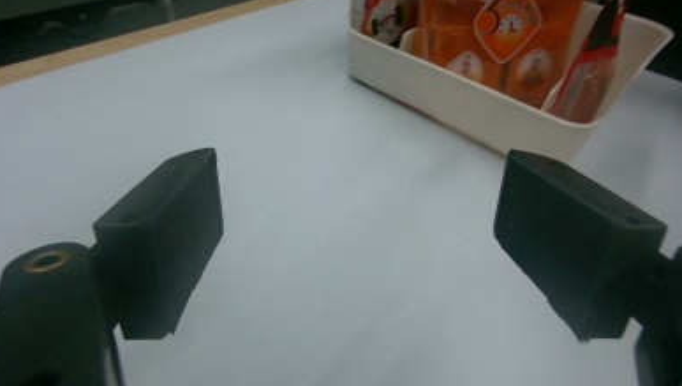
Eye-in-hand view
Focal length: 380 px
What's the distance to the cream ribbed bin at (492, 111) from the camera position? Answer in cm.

28.9 centimeters

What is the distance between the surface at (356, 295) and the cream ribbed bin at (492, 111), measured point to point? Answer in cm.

17.7 centimeters

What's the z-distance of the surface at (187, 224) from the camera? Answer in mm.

82 millimeters

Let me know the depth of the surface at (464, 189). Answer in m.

0.281 meters

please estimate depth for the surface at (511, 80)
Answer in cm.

32.9 centimeters

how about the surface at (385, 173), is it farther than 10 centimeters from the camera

yep

